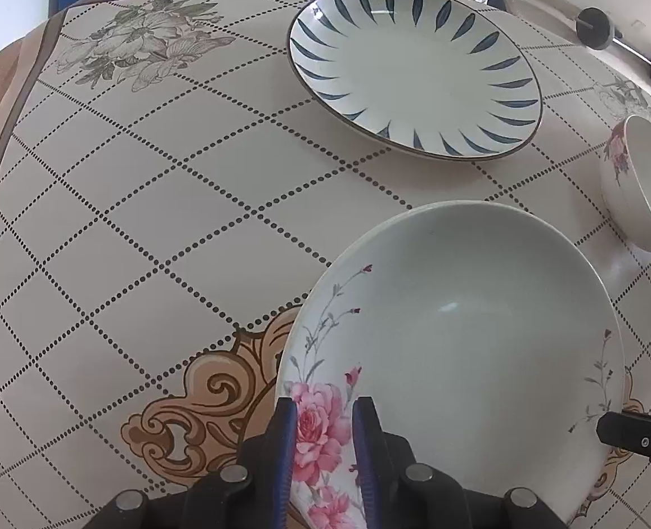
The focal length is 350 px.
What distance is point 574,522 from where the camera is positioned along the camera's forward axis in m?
0.157

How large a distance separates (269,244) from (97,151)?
153 millimetres

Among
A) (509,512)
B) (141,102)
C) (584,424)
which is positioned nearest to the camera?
(509,512)

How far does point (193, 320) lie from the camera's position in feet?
0.590

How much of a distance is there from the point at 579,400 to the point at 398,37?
28.3 centimetres

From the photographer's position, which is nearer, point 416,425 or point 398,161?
point 416,425

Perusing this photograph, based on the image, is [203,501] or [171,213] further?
[171,213]

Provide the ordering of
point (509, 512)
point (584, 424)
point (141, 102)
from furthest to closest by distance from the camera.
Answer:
point (141, 102)
point (584, 424)
point (509, 512)

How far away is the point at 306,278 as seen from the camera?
187 mm

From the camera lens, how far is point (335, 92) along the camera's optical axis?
8.08 inches

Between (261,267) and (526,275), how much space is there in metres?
0.146

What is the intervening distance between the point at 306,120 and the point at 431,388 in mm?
175

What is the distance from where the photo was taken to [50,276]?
182 millimetres

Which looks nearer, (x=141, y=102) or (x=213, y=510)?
(x=213, y=510)

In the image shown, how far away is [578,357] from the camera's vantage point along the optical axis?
0.158 meters

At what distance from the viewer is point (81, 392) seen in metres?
0.167

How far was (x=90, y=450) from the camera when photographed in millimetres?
159

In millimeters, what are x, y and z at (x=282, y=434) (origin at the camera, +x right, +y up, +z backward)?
(-12, -47, -88)

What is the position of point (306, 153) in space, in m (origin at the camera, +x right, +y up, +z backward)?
(-0.011, 0.068, -0.203)

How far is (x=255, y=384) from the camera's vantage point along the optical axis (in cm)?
17.4

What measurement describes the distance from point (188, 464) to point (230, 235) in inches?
5.32

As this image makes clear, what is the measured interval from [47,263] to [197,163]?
0.128 m

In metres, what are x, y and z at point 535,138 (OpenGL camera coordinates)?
(0.158, 0.102, -0.216)
